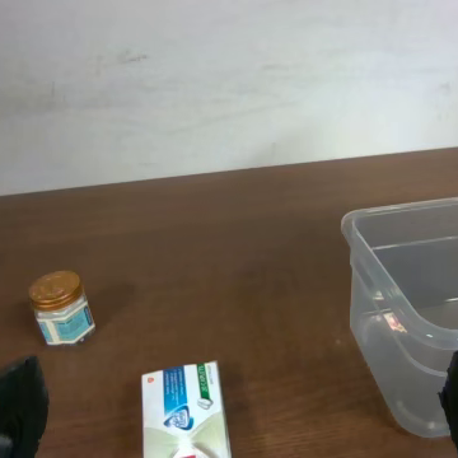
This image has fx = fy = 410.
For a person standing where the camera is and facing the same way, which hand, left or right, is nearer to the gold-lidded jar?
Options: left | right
left

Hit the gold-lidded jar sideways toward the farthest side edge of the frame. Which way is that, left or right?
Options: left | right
right

